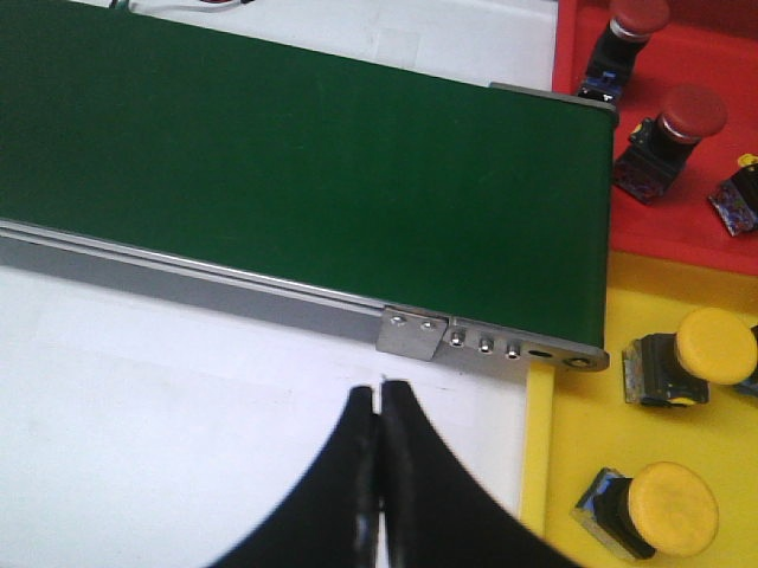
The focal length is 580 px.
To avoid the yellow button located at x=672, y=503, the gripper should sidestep left.
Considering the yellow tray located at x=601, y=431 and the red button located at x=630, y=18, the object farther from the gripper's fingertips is the red button.
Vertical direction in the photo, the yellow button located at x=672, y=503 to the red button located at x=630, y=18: up.
